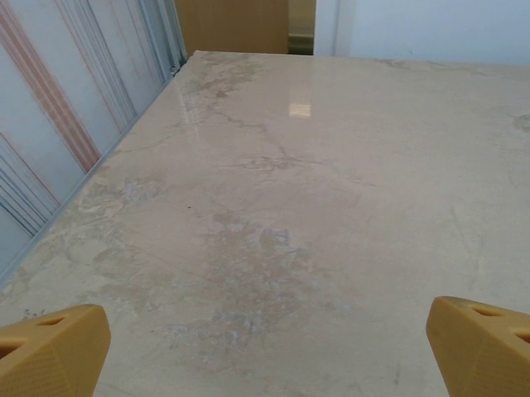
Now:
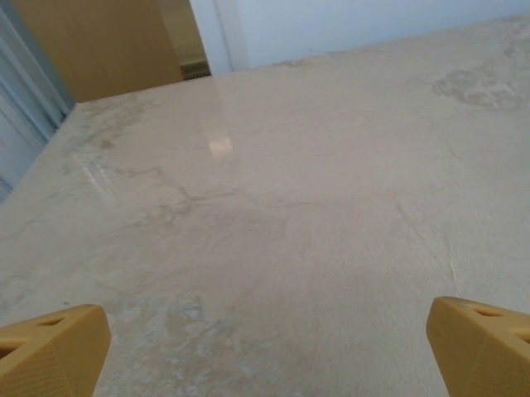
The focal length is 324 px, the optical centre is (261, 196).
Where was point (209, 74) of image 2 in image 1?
[312, 52]
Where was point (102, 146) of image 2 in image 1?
[217, 95]
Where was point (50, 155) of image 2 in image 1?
[174, 90]
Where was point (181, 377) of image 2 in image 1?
[268, 275]
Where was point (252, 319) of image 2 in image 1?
[323, 254]
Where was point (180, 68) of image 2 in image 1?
[288, 38]
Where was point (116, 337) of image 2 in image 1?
[224, 238]
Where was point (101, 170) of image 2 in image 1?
[216, 115]
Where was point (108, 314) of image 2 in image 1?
[219, 223]
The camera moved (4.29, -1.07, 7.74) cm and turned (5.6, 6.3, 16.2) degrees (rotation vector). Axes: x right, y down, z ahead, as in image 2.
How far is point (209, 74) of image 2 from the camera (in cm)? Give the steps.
Same point in image 1: (312, 52)
Lens distortion: small
Without the rotation = (312, 52) rotated by (-5.6, -6.3, -16.2) degrees = (239, 86)
Shift in x = 239 - 209 = 30 px
Pixels from centre = 239 - 261 = -22 px
Depth = (focal length · move right - pixels from centre · move ahead) / shift = (324 · 4.29 - (-22) · 7.74) / 30 = (1389.96 - (-170.28)) / 30 = 1560.24 / 30 = 52.0 cm
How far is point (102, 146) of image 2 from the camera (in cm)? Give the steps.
Same point in image 1: (217, 95)
Lens distortion: small
Without the rotation = (217, 95) rotated by (-5.6, -6.3, -16.2) degrees = (160, 148)
Shift in x = 160 - 102 = 58 px
Pixels from centre = 160 - 261 = -101 px
Depth = (focal length · move right - pixels from centre · move ahead) / shift = (324 · 4.29 - (-101) · 7.74) / 58 = (1389.96 - (-781.74)) / 58 = 2171.7 / 58 = 37.4 cm
